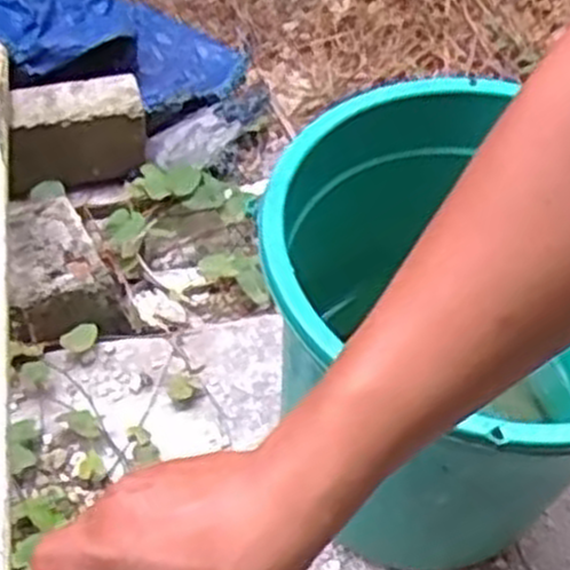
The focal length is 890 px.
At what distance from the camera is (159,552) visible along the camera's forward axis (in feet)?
1.234

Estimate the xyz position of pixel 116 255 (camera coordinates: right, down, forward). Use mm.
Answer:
(-200, -33, 1052)

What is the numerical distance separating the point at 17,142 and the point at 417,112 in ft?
1.561

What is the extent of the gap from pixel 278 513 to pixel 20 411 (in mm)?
574

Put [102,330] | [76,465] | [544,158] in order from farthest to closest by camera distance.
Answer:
[102,330]
[76,465]
[544,158]

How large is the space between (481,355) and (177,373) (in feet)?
1.984

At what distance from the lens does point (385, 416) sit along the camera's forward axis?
37.6 cm

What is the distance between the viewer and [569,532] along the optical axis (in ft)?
2.843

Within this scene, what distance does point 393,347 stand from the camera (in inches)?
14.96

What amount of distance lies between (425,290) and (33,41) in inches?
33.80

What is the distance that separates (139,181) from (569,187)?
787 mm

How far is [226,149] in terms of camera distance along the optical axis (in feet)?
3.736

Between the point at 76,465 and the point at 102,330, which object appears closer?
the point at 76,465

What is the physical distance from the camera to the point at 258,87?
3.992ft

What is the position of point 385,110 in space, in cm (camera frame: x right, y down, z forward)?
(8.0, -13.8, 75.6)

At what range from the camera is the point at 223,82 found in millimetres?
1217

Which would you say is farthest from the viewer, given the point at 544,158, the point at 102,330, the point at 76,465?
the point at 102,330

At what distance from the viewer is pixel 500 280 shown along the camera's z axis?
0.366m

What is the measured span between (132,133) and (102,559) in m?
0.785

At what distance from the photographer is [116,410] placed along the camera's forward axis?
2.965ft

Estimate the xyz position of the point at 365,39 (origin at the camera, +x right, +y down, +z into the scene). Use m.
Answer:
(0.106, -0.324, 1.267)

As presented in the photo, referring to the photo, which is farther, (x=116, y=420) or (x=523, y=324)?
(x=116, y=420)
